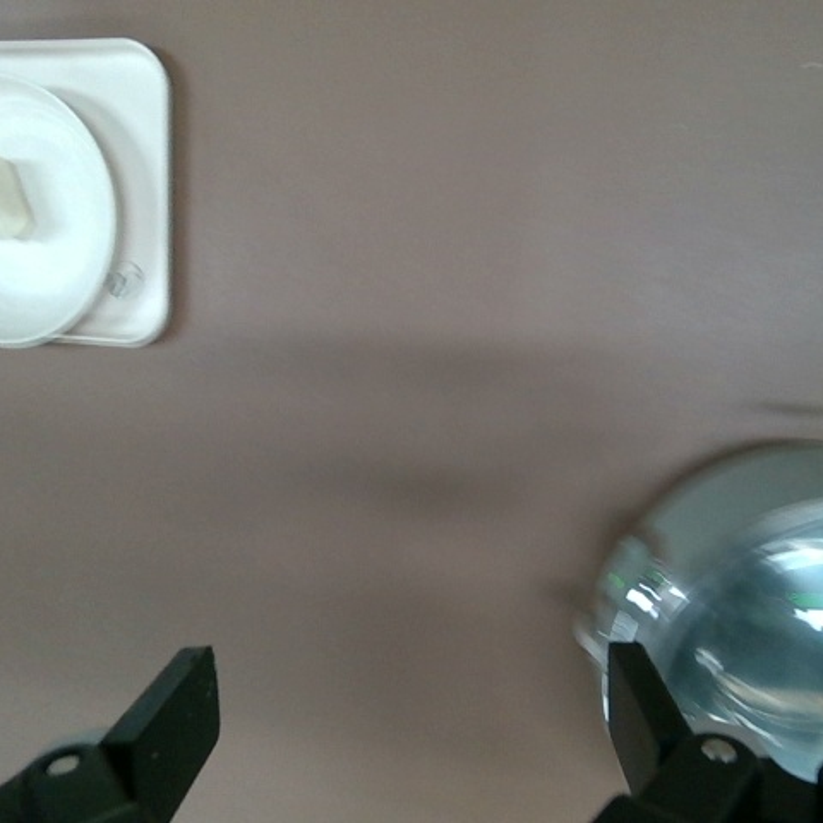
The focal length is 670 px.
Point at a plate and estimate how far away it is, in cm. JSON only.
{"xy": [12, 292], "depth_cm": 53.3}
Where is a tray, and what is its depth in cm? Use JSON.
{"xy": [112, 81], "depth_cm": 48.6}
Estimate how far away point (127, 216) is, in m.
0.501
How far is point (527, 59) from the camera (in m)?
0.429
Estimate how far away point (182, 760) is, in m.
0.130
